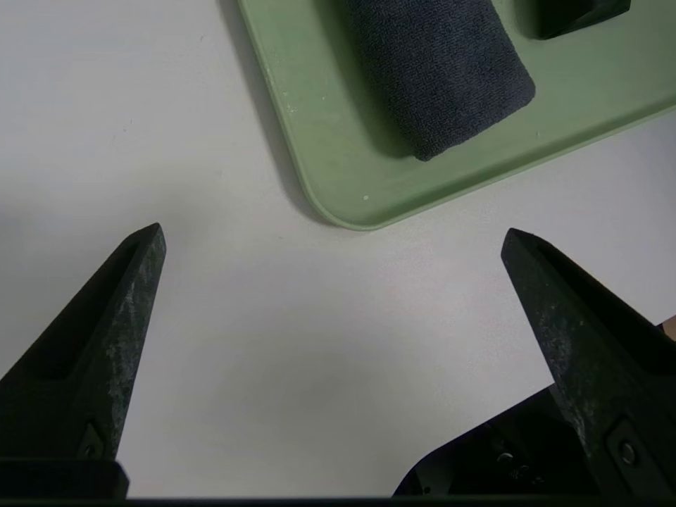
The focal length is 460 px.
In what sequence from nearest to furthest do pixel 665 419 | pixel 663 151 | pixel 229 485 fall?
pixel 665 419, pixel 229 485, pixel 663 151

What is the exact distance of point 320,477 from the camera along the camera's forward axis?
0.825 feet

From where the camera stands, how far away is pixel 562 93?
0.973 feet

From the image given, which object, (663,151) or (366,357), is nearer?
(366,357)

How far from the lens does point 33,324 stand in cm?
19.7

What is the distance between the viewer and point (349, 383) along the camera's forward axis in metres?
0.255

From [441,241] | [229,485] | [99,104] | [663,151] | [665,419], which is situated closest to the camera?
[665,419]

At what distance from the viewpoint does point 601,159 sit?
0.313 m

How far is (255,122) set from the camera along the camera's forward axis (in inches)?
9.07

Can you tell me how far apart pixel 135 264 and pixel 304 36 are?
181 millimetres

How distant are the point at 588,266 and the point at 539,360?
0.071 metres

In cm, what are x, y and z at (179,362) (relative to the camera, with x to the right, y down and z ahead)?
(-8.0, 5.5, 22.1)

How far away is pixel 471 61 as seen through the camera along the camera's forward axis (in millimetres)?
225

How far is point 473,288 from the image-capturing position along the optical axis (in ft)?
0.923

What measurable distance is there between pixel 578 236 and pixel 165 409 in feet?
0.895

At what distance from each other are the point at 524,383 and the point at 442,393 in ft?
0.198

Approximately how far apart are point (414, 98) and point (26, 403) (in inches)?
7.96

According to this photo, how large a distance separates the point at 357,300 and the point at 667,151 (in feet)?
0.820

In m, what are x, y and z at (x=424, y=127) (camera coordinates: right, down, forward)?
(0.041, -0.061, 0.225)

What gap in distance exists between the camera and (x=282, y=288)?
0.783ft

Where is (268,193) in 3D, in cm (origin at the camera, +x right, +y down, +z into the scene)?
(-3.6, -3.1, 23.4)

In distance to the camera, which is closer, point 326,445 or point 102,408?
point 102,408

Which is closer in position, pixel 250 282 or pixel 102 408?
pixel 102 408
